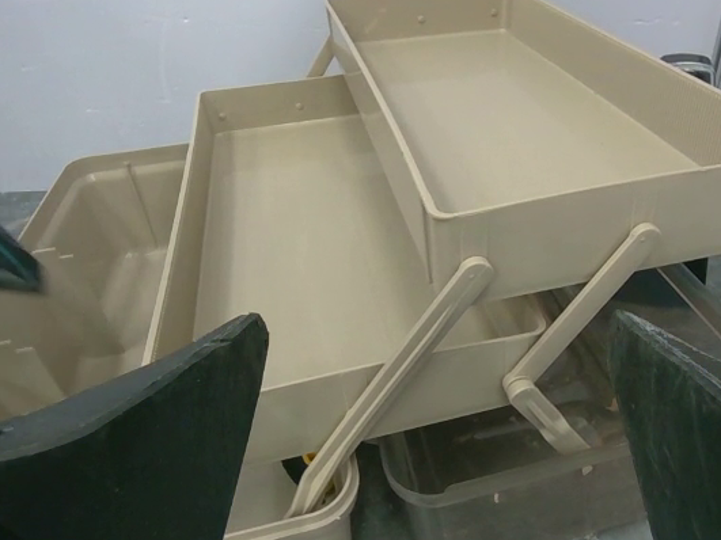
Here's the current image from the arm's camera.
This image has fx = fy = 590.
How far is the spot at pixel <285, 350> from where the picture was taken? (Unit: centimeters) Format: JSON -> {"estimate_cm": 30.8}
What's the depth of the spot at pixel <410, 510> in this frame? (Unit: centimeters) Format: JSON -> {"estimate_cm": 26.5}
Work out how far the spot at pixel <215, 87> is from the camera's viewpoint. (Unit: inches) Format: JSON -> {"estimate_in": 27.0}
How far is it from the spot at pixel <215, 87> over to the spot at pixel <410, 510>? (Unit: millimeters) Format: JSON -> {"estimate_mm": 557}
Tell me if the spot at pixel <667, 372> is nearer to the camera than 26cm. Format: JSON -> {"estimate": true}
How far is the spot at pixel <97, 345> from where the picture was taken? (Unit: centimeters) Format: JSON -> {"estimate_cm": 49.9}
